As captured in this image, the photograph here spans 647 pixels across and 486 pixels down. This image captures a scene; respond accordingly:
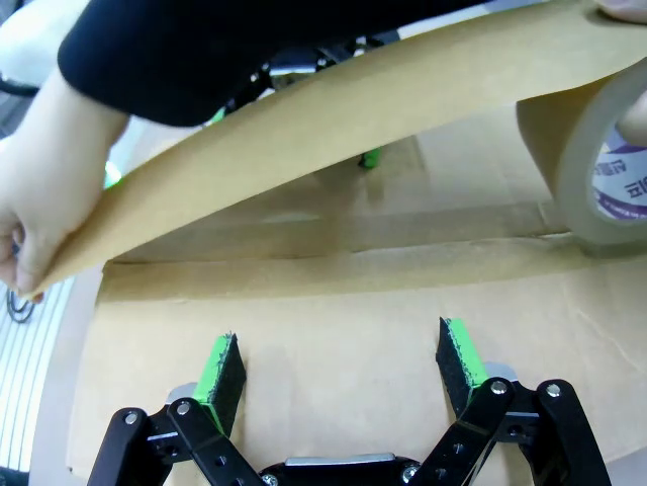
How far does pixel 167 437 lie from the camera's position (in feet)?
0.270

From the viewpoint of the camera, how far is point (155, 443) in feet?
0.272

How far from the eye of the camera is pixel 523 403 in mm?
85

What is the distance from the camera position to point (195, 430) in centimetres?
8.1

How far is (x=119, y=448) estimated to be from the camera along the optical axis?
73 mm
